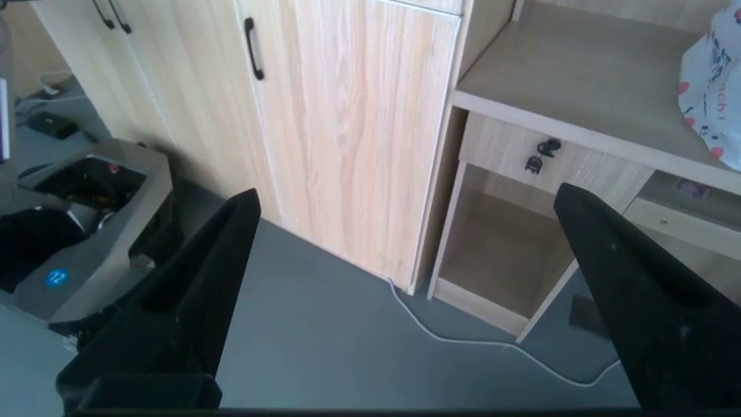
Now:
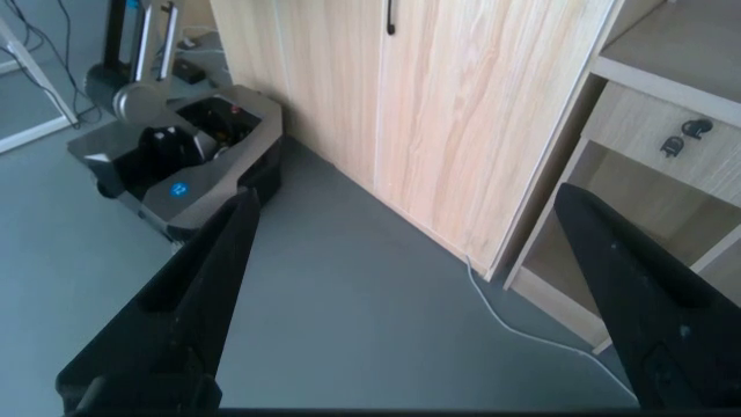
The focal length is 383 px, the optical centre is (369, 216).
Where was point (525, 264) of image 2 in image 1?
[441, 276]
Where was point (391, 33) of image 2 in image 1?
[261, 77]
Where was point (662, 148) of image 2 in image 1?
[527, 167]
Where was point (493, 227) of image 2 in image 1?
[403, 248]
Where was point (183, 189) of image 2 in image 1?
[62, 276]
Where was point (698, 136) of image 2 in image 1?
[551, 154]
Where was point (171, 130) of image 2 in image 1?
[38, 208]
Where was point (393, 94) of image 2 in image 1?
[278, 135]
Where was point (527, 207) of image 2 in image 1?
[429, 227]
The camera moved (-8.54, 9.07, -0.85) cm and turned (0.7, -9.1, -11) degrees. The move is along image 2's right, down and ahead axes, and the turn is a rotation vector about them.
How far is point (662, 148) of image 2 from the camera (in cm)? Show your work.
Same point in image 1: (527, 167)
Lens distortion: small
Without the rotation = (527, 167) rotated by (-0.7, 9.1, 11) degrees = (610, 208)
Shift in y = 208 − 148 = 60 px
Pixels from centre = 208 − 216 = -8 px
Depth = (focal length × move down − pixels from centre × move ahead) / shift = (383 × 9.07 − (-8) × (-0.85)) / 60 = (3473.81 − 6.8) / 60 = 3467.01 / 60 = 57.8 cm
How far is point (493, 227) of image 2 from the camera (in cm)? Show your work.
Same point in image 1: (403, 248)
Lens distortion: small
Without the rotation = (403, 248) rotated by (-0.7, 9.1, 11) degrees = (458, 266)
Shift in y = 266 − 227 = 39 px
Pixels from centre = 266 − 216 = 50 px
Depth = (focal length × move down − pixels from centre × move ahead) / shift = (383 × 9.07 − 50 × (-0.85)) / 39 = (3473.81 − (-42.5)) / 39 = 3516.31 / 39 = 90.2 cm
